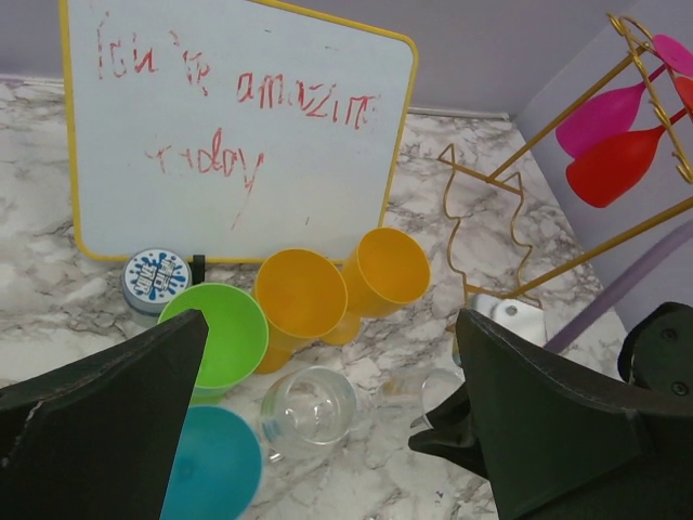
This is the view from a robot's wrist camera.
1. How much distance separates the camera from point (77, 161)?
40.4 centimetres.
2. If I'm looking through this camera, how far away is point (100, 410)?
8.6 centimetres.
3. From where this photo was taken, how far away is point (583, 103)?
62.6 centimetres.
4. Please compute the straight-line distance between point (173, 138) and point (396, 44).
26.2 centimetres.
5. What's the distance to point (396, 44) from the camera position?
47.0 centimetres.
6. How far off is point (26, 220) from whoever took this picture?
45.7 centimetres.
7. How far is point (255, 72) from me, looking through this camera?
43.0 centimetres.
8. Checking: how far is point (26, 220) from point (583, 103)?
74.5 centimetres.
